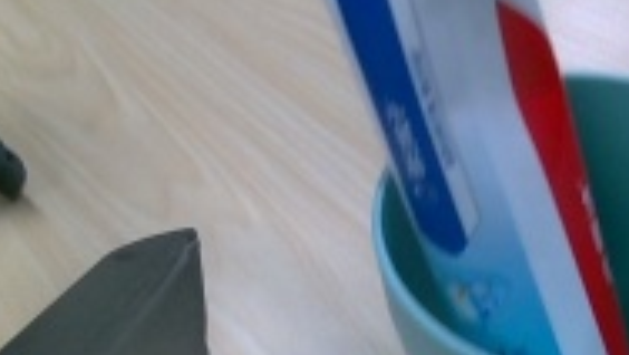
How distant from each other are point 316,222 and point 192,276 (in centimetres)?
19.7

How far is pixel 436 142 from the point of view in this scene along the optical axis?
0.129 metres

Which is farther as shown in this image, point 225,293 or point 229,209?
point 229,209

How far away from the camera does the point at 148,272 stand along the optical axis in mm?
87

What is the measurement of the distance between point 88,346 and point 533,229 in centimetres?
8.5

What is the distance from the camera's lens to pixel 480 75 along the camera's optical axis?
126mm

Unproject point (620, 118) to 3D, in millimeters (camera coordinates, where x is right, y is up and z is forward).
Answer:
(74, 14, 169)

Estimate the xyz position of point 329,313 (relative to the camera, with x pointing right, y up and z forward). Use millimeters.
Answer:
(6, -48, 254)

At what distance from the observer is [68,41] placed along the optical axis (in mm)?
430

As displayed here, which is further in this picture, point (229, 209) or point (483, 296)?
point (229, 209)

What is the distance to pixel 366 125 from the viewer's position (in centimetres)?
32.8

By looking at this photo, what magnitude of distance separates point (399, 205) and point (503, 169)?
0.038 metres

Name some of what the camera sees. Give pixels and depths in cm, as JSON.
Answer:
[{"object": "tube", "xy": [446, 88], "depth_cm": 12.6}]

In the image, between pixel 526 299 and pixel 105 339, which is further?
pixel 526 299

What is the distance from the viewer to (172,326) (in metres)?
0.086

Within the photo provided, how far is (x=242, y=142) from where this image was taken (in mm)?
334

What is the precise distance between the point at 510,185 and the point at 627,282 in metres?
0.084

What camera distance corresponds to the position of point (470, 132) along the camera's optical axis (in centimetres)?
12.7
